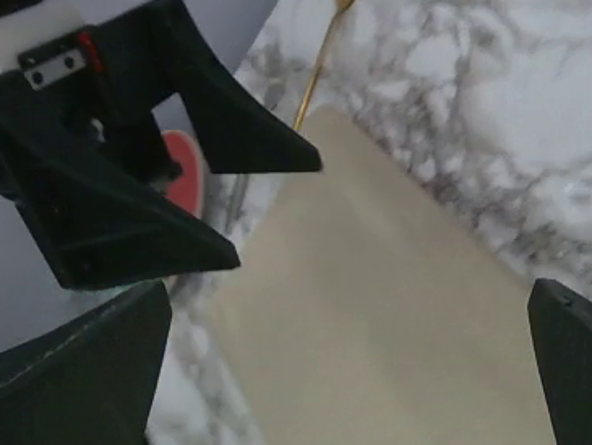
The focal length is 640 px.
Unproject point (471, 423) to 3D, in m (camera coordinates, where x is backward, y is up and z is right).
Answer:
(-0.389, -0.125, 0.109)

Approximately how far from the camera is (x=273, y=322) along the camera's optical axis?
564mm

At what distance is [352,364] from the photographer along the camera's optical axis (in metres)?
0.479

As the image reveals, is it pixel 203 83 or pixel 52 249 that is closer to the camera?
pixel 52 249

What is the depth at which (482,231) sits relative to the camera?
0.424 meters

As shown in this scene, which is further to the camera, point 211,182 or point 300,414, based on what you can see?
point 211,182

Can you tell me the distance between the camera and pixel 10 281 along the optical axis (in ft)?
2.754

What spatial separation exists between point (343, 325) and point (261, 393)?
0.342ft

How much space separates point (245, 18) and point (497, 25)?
1.186ft

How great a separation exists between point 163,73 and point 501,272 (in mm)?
240

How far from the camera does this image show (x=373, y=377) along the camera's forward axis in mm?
460

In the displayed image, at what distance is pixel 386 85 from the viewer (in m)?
0.541

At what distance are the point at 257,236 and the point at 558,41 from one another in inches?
12.85

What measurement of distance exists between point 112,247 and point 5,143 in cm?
6.3

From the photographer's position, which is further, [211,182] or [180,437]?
[211,182]

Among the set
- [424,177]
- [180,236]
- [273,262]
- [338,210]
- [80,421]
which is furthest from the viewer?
[273,262]

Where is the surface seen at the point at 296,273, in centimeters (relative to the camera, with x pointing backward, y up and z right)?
(-56.0, -4.4, 0.1)

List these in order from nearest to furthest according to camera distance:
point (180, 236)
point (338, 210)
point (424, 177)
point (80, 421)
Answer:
point (80, 421), point (180, 236), point (424, 177), point (338, 210)

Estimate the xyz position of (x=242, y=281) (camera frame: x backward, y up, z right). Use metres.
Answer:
(-0.615, -0.056, -0.049)

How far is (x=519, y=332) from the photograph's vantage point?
0.381 m

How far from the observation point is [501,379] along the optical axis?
1.251ft

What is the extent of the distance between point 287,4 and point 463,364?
0.460 m

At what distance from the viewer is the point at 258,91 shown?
27.41 inches
